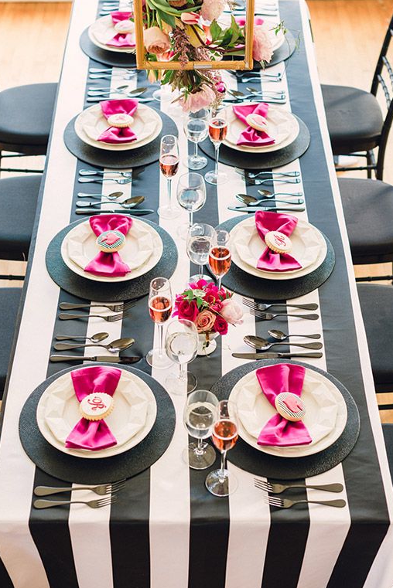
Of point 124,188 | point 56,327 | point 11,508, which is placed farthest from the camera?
point 124,188

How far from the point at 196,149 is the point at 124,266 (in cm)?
63

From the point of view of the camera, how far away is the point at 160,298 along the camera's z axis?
6.45ft

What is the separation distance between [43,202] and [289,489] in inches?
49.8

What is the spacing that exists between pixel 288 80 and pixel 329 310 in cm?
127

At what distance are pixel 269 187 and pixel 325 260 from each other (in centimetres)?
41

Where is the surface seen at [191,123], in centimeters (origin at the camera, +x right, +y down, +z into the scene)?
(-2, -56, 258)

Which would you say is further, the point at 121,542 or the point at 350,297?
the point at 350,297

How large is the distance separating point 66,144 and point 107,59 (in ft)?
2.01

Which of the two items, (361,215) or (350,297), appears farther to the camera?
(361,215)

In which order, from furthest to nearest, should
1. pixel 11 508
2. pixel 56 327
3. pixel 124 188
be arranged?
pixel 124 188 → pixel 56 327 → pixel 11 508

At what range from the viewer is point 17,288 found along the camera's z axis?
271 centimetres

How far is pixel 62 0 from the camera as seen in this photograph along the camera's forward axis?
5.51 m

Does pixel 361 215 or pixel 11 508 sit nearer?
pixel 11 508

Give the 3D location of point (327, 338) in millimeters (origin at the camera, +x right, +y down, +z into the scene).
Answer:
(350, 118, 2133)

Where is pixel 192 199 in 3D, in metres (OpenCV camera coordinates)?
(-0.01, -0.28, 2.38)

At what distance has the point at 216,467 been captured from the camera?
1829 millimetres

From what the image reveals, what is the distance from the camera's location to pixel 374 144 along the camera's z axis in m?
3.48

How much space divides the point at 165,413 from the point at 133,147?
1137mm

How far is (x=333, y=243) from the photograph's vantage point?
2.41m

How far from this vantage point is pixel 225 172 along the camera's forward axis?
2.67 m

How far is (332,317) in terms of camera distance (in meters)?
2.18

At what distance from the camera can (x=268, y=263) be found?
90.4 inches
